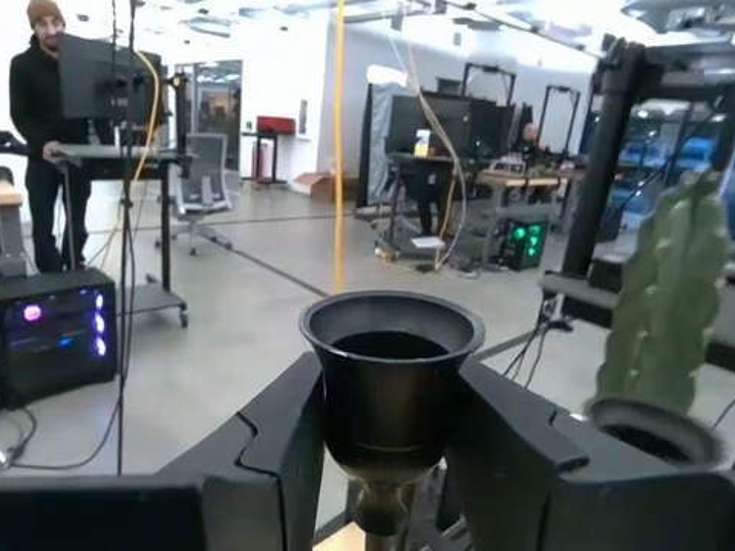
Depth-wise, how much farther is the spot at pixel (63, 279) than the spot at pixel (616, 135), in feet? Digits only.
3.8
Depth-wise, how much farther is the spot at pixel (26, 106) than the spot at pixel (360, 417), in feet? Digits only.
7.7
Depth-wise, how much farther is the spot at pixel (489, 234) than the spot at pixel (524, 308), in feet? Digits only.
3.6
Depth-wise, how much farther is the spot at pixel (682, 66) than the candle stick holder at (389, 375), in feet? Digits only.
2.6
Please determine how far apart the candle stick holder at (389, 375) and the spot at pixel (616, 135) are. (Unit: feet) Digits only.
3.2
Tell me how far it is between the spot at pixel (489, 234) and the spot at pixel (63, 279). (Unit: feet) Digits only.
12.9
